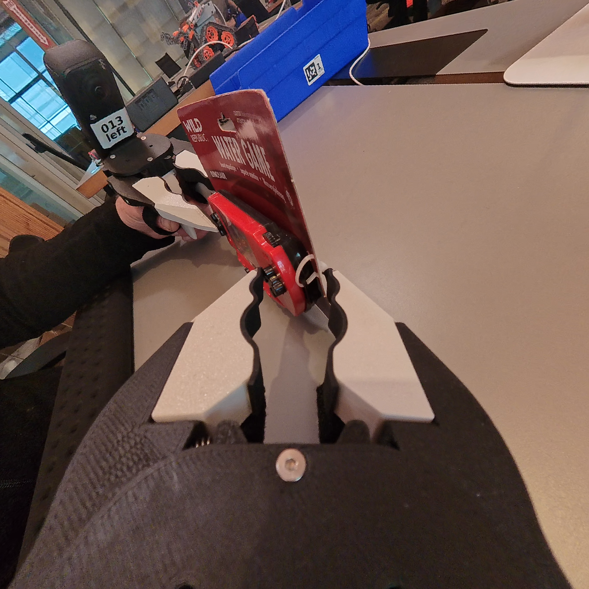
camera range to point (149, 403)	6 centimetres
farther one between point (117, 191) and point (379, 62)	Point (379, 62)
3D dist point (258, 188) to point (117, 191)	18 centimetres
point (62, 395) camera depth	28 centimetres
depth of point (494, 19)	34 centimetres
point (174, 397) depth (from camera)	7 centimetres
